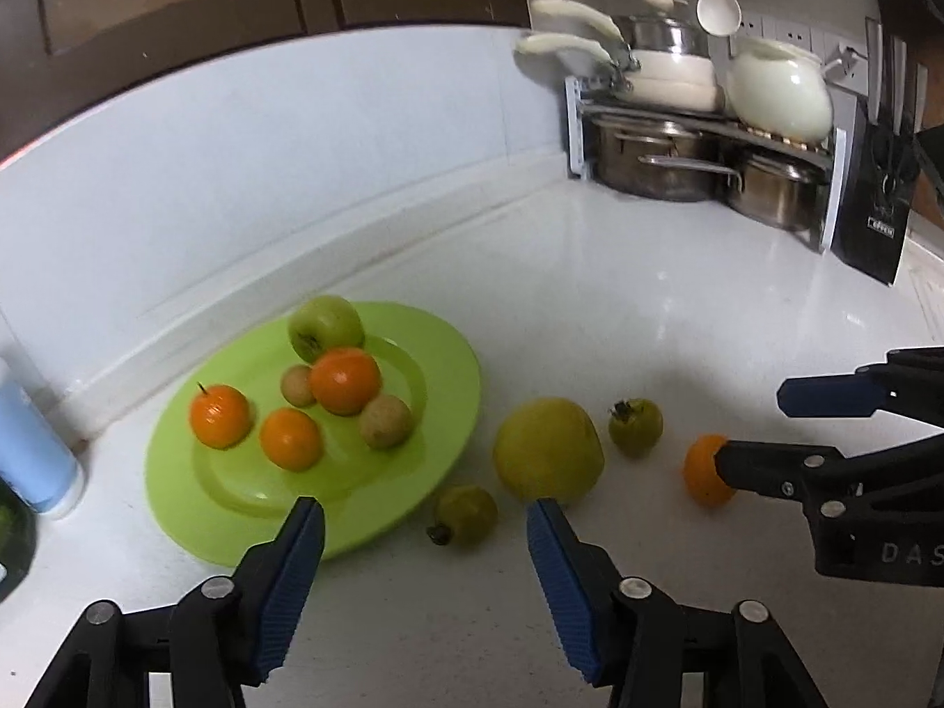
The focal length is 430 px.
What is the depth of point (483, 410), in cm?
25.0
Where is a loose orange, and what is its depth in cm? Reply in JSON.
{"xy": [702, 474], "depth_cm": 16.5}
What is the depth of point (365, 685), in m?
0.144
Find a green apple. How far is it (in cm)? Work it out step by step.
Pixel: (326, 328)
Endpoints: (289, 338), (359, 317)
Apparent size = √((359 - 289)² + (338 - 317)²) = 73 px
Physical size ≈ 4.9 cm
Depth = focal length × physical size / apparent size = 430 × 4.9 / 73 = 28.9 cm
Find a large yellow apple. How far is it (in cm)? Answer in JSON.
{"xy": [547, 450], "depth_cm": 17.0}
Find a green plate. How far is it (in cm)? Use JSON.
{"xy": [445, 370], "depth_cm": 25.7}
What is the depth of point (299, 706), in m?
0.138
